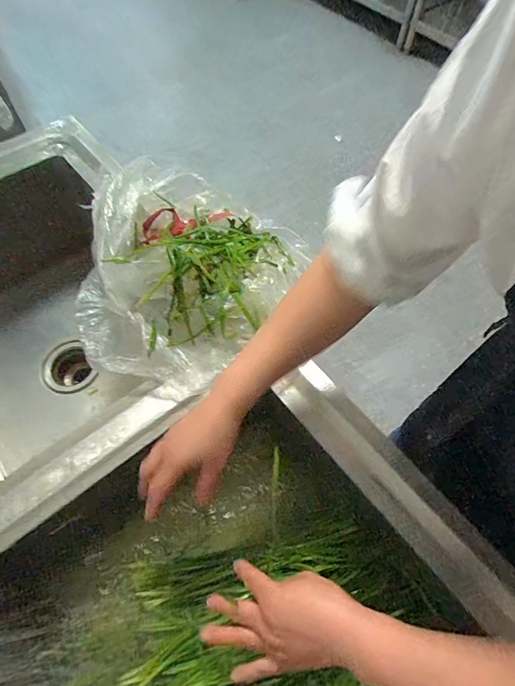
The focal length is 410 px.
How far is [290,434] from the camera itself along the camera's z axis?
0.653m

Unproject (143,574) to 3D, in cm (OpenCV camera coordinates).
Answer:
(-15.6, 31.7, 55.9)

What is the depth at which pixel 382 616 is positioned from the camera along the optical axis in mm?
359

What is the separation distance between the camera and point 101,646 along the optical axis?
51.8 centimetres

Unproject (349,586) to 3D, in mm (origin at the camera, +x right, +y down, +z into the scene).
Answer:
(123, 326, 547)

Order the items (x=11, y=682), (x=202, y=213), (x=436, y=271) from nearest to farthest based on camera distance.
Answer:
(x=436, y=271), (x=11, y=682), (x=202, y=213)

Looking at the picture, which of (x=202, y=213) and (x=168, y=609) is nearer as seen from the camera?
(x=168, y=609)

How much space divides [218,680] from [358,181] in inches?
23.36

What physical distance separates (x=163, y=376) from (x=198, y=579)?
279 mm

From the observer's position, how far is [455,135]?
254 mm

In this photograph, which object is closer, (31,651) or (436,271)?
(436,271)

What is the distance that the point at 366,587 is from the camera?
0.546m

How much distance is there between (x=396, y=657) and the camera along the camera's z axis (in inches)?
13.09

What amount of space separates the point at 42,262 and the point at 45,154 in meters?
0.207

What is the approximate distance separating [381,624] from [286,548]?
237 millimetres

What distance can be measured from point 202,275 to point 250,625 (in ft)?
1.337

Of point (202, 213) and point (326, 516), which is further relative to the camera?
point (202, 213)

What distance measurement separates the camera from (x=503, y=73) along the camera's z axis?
0.713ft

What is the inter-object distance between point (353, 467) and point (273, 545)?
17.5cm

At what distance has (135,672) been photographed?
0.509m

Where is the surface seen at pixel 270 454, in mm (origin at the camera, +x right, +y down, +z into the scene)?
(20, 176, 643)

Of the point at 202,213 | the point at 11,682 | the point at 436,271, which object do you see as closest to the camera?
the point at 436,271

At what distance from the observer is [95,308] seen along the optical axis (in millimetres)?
589
